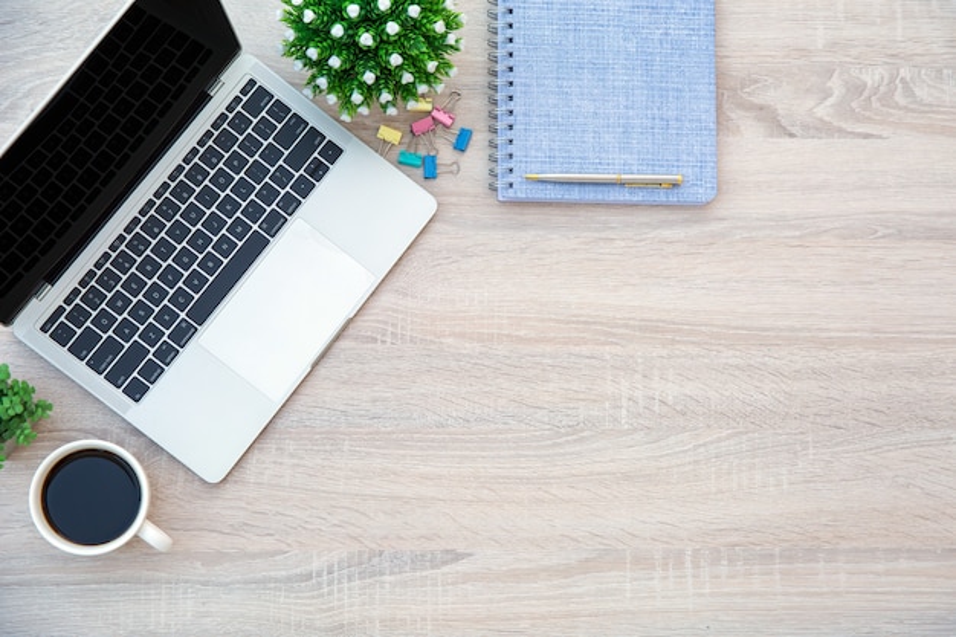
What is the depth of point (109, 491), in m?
0.870
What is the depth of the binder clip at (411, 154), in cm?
94.1
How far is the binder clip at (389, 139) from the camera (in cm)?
93.9
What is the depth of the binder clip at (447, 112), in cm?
94.6
